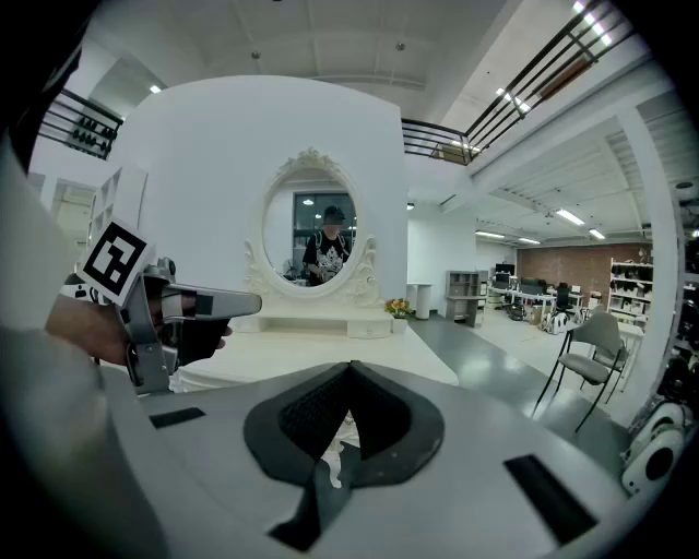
Point to any tabletop, then give the depth in centimeters.
=> (x=317, y=351), 51.6 centimeters
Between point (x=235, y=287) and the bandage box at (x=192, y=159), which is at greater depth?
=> can't see any bandage box
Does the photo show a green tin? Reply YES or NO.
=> NO
